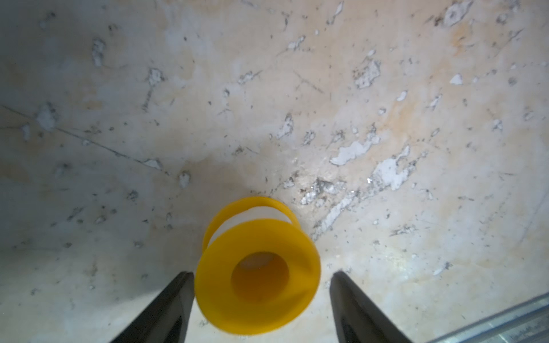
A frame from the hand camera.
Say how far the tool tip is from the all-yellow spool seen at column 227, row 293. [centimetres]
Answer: 2.1 cm
